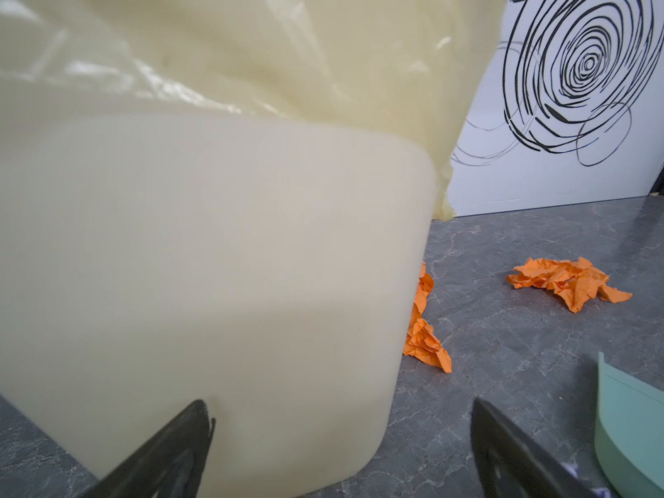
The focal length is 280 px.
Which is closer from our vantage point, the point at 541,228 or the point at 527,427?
the point at 527,427

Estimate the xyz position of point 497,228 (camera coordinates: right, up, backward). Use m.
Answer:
(0.297, 0.033, -0.491)

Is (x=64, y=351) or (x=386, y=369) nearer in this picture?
(x=64, y=351)

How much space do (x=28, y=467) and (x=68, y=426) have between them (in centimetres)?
17.5

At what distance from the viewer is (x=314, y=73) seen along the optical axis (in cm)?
5.9

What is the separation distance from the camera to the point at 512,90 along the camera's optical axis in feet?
1.62

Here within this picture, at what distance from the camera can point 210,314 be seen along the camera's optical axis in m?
0.09

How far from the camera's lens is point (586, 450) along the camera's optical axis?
0.20 meters

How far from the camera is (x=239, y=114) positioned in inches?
2.45

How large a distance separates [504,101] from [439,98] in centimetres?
55.4

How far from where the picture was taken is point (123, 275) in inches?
2.96

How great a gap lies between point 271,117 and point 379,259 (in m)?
0.06

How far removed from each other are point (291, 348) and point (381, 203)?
0.06 meters

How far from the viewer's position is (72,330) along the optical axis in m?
0.08

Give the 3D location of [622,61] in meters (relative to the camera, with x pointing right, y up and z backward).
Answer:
(0.532, 0.321, -0.498)

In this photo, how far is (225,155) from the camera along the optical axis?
0.218 feet

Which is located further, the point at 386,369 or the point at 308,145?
the point at 386,369
